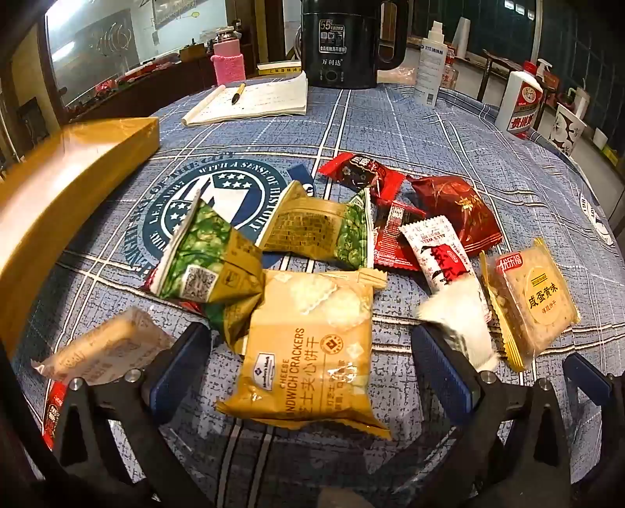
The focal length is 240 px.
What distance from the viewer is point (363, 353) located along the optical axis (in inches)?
3.08

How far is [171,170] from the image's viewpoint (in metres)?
0.20

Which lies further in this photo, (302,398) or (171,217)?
(171,217)

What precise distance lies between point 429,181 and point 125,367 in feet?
0.71

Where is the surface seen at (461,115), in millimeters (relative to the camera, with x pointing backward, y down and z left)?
(-328, -269, -287)

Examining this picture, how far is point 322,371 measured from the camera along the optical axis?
0.07 meters

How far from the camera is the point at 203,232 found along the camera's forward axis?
87 mm

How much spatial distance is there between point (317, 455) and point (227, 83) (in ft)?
2.07

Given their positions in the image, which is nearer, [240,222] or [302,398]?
[302,398]

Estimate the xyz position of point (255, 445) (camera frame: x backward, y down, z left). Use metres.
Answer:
(-0.079, 0.082, 0.024)

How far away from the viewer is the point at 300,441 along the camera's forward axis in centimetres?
8.1

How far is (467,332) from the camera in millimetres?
85

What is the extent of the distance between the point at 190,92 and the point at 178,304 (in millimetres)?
1441

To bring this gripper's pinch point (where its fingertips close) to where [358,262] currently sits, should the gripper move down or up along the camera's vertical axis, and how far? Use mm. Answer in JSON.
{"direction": "up", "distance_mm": 32}

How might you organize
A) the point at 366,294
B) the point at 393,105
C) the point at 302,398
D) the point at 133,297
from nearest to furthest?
the point at 302,398 → the point at 366,294 → the point at 133,297 → the point at 393,105

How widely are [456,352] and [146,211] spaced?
0.23 meters

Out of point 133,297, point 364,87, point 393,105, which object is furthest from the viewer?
point 364,87

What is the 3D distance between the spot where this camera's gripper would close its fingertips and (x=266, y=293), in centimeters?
4.1

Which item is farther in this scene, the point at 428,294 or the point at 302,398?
the point at 428,294

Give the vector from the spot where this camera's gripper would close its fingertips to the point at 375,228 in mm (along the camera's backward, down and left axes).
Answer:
(-4, -51, -38)

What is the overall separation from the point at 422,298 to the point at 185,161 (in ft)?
0.79

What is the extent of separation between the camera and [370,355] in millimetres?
79

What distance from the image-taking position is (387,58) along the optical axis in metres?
0.32

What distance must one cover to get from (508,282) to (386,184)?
106mm

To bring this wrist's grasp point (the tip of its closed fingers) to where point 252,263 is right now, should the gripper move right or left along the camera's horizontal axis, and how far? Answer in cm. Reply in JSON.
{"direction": "left", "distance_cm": 2.3}

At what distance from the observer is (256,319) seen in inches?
3.56

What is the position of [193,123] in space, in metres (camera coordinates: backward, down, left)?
(-0.269, -0.186, 0.162)
